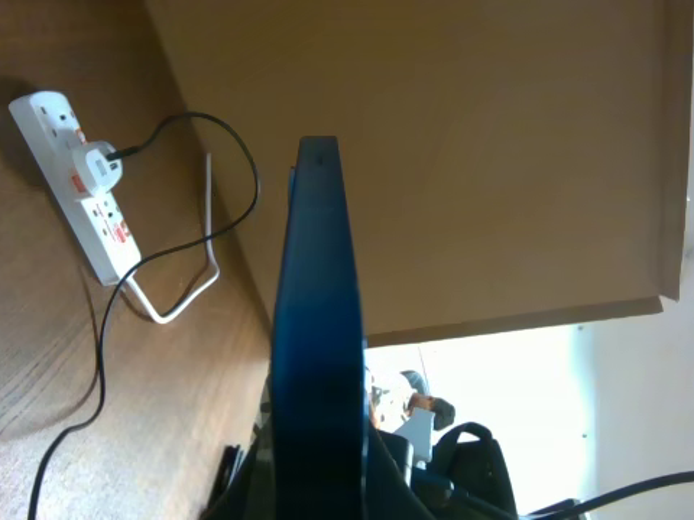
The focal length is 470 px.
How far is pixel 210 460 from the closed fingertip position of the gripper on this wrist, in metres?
0.65

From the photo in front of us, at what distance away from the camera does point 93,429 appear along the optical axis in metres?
0.45

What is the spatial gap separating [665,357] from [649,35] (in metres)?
2.82

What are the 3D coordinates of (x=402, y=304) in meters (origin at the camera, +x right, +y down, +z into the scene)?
(0.114, 0.092, 0.984)

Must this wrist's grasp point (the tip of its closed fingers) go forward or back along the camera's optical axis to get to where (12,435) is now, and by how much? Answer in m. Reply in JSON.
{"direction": "forward", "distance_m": 0.267}

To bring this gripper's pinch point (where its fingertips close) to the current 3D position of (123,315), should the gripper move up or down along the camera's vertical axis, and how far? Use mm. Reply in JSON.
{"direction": "down", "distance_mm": 31}

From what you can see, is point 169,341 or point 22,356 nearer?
point 22,356

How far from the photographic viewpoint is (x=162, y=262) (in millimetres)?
640

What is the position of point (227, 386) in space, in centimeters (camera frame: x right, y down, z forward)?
(-19.6, 20.8, 76.0)

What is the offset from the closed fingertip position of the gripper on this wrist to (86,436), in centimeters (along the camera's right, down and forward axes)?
(-24.7, 13.8, 34.4)

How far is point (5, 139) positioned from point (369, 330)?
758 millimetres

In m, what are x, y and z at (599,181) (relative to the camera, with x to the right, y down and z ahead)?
(0.431, -0.135, 0.823)

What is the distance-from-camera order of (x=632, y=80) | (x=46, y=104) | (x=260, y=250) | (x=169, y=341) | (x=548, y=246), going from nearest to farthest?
1. (x=46, y=104)
2. (x=169, y=341)
3. (x=632, y=80)
4. (x=548, y=246)
5. (x=260, y=250)

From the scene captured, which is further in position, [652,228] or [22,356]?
[652,228]

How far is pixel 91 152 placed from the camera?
44.4 cm

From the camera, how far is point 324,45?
758 millimetres

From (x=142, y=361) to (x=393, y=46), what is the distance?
0.60 meters

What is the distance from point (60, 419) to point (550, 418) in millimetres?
3368

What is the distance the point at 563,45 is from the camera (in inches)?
28.70

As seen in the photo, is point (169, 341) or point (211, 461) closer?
point (169, 341)

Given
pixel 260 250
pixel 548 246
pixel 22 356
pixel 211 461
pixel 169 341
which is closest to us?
pixel 22 356

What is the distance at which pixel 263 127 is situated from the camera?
2.735 feet

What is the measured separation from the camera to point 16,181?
41.9cm

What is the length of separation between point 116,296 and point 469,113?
60.7 centimetres

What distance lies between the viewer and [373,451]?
7.4 cm

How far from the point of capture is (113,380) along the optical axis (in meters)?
0.49

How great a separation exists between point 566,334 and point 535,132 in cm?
246.2
